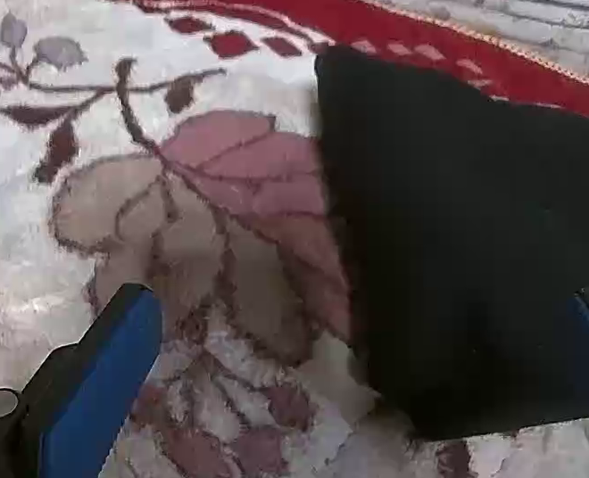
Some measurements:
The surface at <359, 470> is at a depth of 17.9 cm.
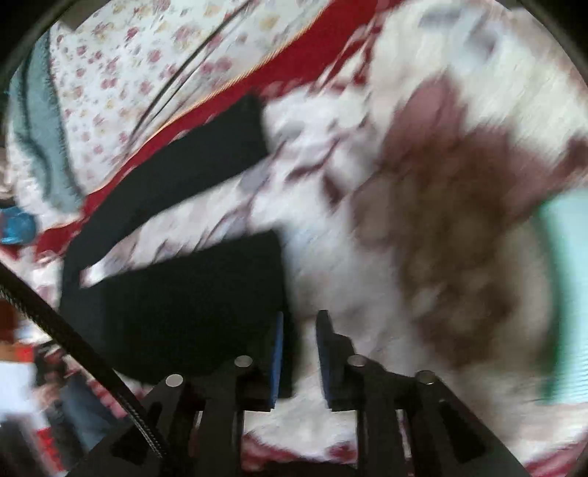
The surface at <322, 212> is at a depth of 14.7 cm.
